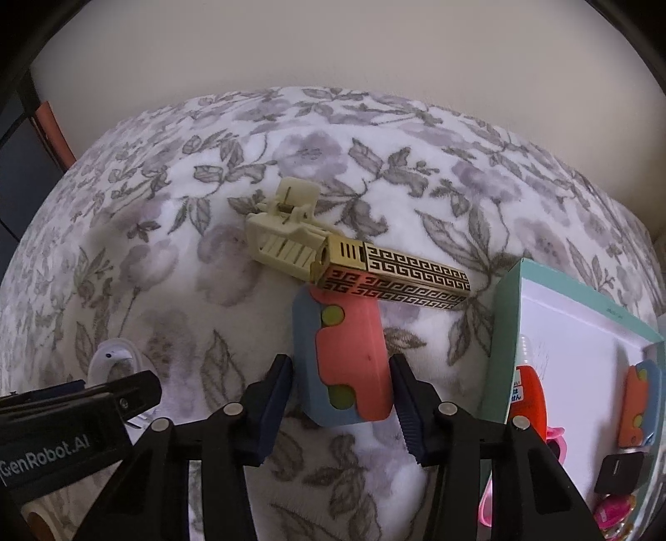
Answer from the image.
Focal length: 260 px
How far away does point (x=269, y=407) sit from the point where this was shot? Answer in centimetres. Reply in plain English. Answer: In camera coordinates, point (x=269, y=407) has a depth of 8.0 centimetres.
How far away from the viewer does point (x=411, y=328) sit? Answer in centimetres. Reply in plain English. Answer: Relative to the camera, point (x=411, y=328) sits at a depth of 13.2 centimetres.
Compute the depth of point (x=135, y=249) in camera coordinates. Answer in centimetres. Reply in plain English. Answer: Along the camera's viewing axis, point (x=135, y=249) is 16.3 centimetres out.
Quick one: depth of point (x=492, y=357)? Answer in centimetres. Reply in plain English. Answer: Looking through the camera, point (x=492, y=357) is about 11.6 centimetres away.
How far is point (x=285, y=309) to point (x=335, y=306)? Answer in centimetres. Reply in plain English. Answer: Measured point to point, point (x=285, y=309) and point (x=335, y=306) are 3.4 centimetres apart.
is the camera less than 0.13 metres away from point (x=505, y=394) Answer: Yep
